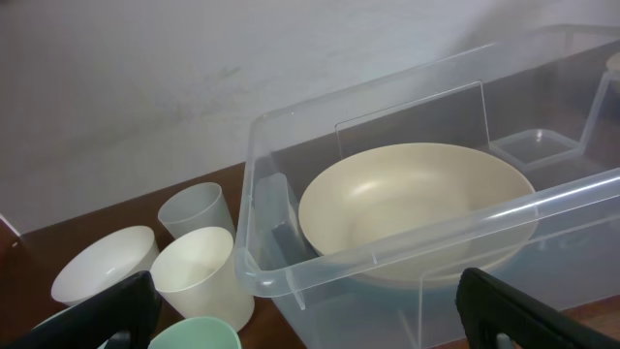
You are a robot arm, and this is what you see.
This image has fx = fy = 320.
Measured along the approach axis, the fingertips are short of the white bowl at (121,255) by 259 mm.
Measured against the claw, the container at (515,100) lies right.
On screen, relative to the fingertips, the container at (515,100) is higher.
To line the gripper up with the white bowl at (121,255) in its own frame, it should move 256 mm left and 210 mm down.
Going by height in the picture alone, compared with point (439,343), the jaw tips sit higher.
